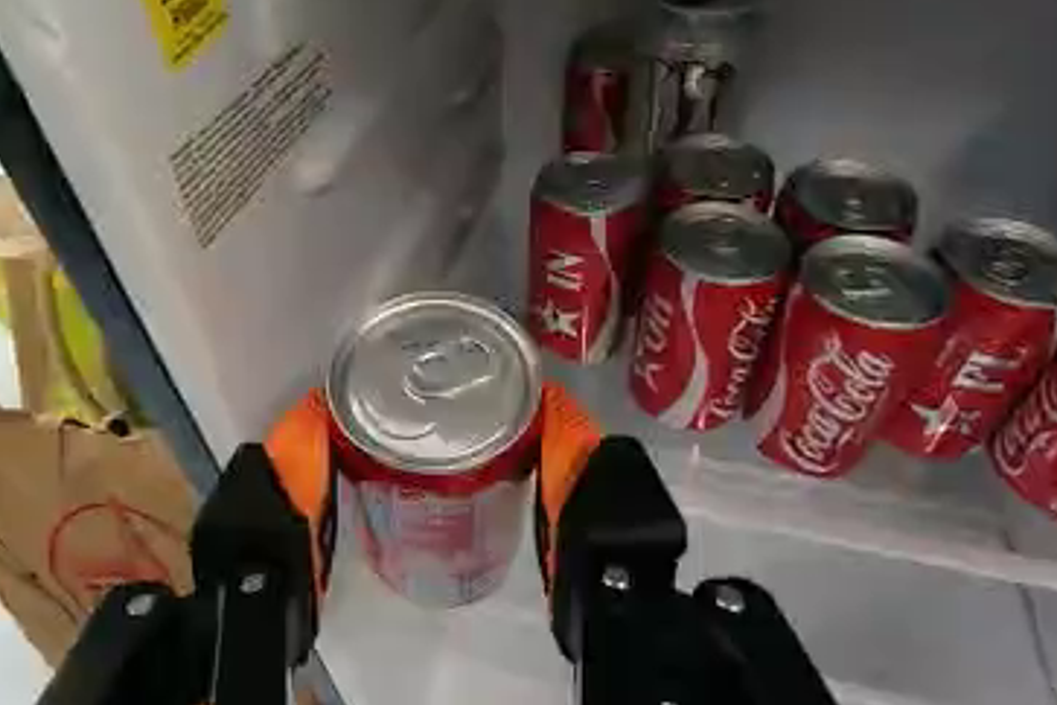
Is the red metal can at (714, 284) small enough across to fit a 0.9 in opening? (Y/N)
N.
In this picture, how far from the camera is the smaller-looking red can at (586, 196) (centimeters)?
32.1 cm.
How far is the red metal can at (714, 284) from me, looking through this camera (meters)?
0.282 m.
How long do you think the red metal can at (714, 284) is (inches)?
4.1 in.
